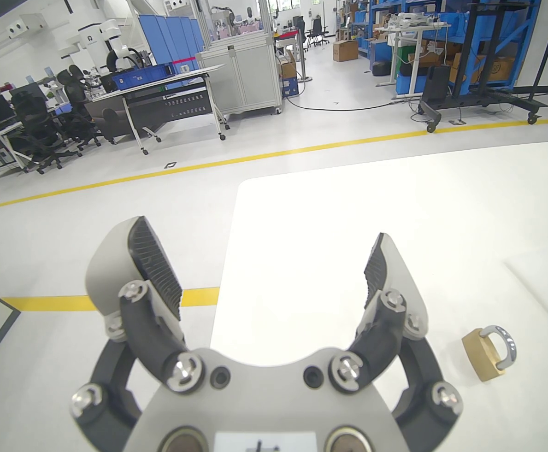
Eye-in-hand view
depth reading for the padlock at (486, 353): 0.20 meters
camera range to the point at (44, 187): 2.72 meters
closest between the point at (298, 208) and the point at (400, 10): the point at (298, 208)
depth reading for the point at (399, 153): 1.82 meters
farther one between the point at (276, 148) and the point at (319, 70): the point at (319, 70)
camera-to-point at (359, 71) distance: 4.08 meters
